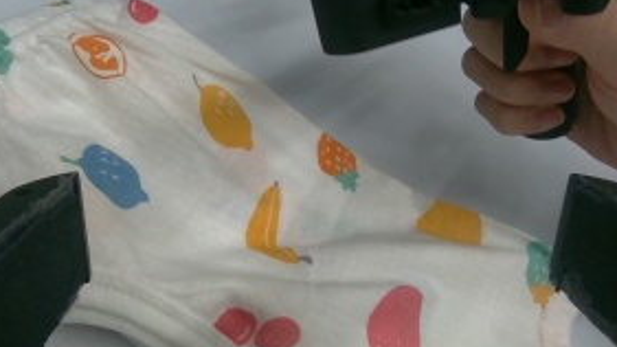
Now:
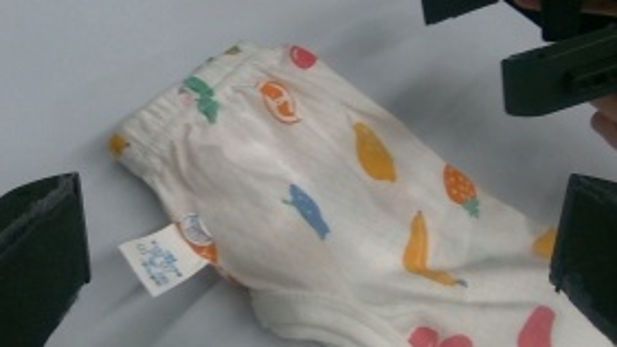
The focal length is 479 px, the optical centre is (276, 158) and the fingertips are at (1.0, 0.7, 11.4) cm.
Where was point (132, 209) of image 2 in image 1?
out of view
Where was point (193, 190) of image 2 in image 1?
out of view
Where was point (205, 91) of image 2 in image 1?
out of view
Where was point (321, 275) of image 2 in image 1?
[96, 245]
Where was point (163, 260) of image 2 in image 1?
out of view
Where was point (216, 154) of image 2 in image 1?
out of view
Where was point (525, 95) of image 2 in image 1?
[340, 26]
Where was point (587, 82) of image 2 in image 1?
[404, 3]
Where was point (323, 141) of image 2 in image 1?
[152, 100]
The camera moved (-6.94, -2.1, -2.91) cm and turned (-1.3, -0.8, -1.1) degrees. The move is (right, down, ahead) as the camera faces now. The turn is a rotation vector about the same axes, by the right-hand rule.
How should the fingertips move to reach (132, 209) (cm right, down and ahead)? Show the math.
In image 1: out of view, so can't triangulate
Depth ≈ 19.6 cm
Right of the camera = (x - centre x) × depth / focal length = (132 - 276) × 19.6 / 479 = -5.9 cm
Down from the camera = (y - centre y) × depth / focal length = (209 - 158) × 19.6 / 479 = 2.1 cm
From the fingertips = (right, down, depth) - fingertips = (-5.9, 2.1, 19.6) - (1.0, 0.7, 11.4) = (-6.9, 1.4, 8.2) cm
Between the fingers? no
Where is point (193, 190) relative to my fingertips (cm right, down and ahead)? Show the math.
In image 1: out of view, so can't triangulate
Depth ≈ 18.8 cm
Right of the camera = (x - centre x) × depth / focal length = (193 - 276) × 18.8 / 479 = -3.3 cm
Down from the camera = (y - centre y) × depth / focal length = (190 - 158) × 18.8 / 479 = 1.3 cm
From the fingertips = (right, down, depth) - fingertips = (-3.3, 1.3, 18.8) - (1.0, 0.7, 11.4) = (-4.3, 0.6, 7.4) cm
Between the fingers? no
